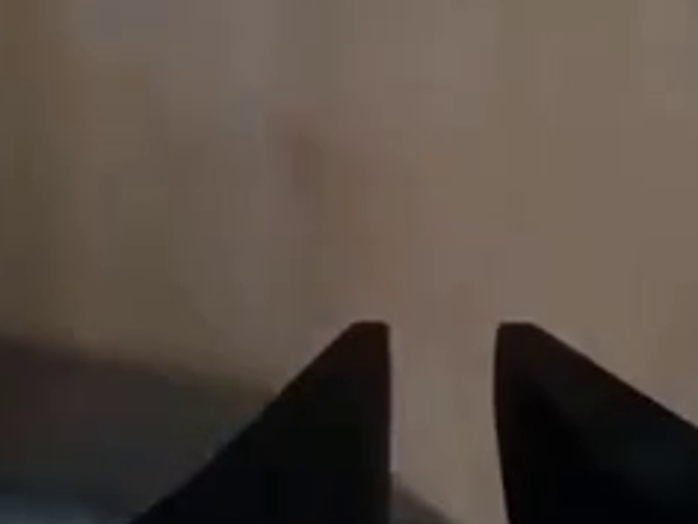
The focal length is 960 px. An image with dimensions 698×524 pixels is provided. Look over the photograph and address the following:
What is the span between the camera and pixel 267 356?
0.203 metres

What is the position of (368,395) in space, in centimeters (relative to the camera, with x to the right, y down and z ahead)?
(0.2, 1.2, 8.6)

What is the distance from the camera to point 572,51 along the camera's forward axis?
0.212 meters

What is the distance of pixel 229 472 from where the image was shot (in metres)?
0.071

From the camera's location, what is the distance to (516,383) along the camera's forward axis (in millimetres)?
95

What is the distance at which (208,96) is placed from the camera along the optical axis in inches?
7.36

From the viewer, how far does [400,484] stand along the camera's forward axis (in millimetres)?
220

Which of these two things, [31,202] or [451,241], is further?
[451,241]

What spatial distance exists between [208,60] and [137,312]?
52 mm

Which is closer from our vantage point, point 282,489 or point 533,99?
point 282,489

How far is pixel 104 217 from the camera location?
0.608 feet

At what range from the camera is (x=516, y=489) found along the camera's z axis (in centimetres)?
9.7

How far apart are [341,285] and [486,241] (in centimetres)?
3.5

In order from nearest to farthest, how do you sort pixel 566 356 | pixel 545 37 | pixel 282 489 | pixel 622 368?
1. pixel 282 489
2. pixel 566 356
3. pixel 545 37
4. pixel 622 368

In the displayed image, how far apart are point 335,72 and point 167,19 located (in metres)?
0.035

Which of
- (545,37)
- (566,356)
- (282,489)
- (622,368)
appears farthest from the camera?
(622,368)

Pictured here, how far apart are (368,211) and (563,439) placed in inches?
4.96

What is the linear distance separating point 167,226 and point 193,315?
0.019 metres

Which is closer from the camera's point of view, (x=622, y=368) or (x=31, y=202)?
(x=31, y=202)

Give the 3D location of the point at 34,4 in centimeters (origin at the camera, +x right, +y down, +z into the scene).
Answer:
(-5.7, -4.7, 17.3)

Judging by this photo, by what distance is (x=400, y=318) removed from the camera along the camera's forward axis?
212mm

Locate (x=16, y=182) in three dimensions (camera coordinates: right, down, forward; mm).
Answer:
(-62, -15, 179)

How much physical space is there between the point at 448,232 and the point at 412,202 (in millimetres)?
11
